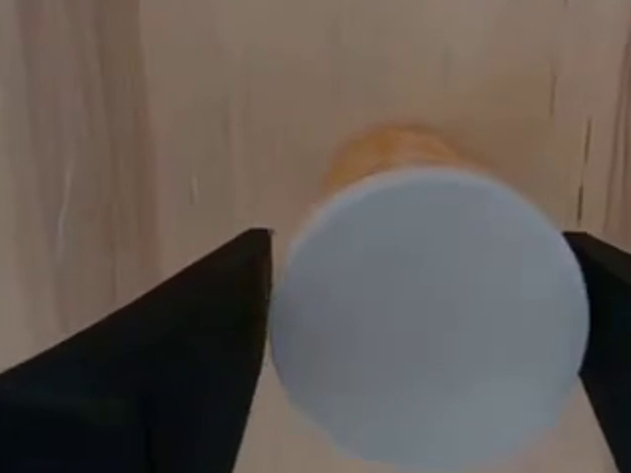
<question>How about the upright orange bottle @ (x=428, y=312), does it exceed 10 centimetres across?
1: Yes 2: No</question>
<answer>2</answer>
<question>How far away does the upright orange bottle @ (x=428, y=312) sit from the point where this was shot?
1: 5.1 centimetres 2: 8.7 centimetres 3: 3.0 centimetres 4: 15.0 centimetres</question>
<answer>2</answer>
